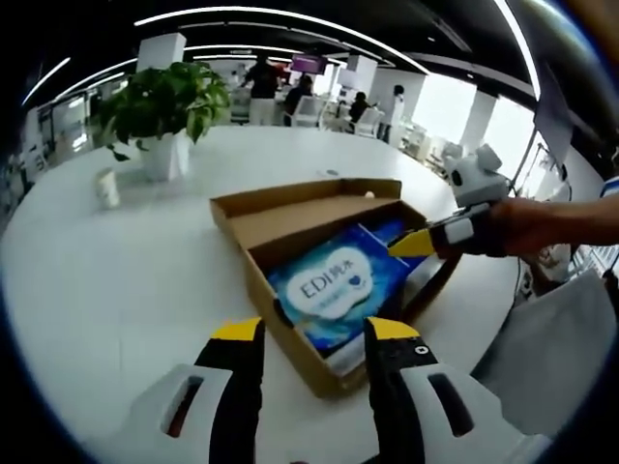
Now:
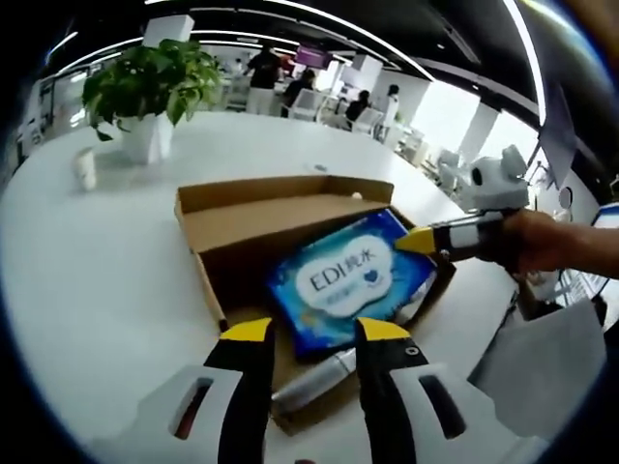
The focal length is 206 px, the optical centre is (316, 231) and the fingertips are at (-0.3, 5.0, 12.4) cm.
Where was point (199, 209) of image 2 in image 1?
[237, 214]
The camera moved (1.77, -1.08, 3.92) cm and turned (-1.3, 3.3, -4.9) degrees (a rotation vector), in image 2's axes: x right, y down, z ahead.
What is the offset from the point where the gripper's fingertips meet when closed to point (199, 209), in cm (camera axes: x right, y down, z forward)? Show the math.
Same point in image 1: (237, 214)
Lens distortion: too large to triangulate
Depth by eye ≈ 27.0 cm
Right of the camera ≈ -17.5 cm
Down from the camera ≈ -3.3 cm
From the fingertips = (right, down, depth) - fingertips = (-17.5, -3.3, 27.0) - (-0.3, 5.0, 12.4) = (-17.2, -8.3, 14.6) cm
If I closed now, would that point be between the fingertips? no
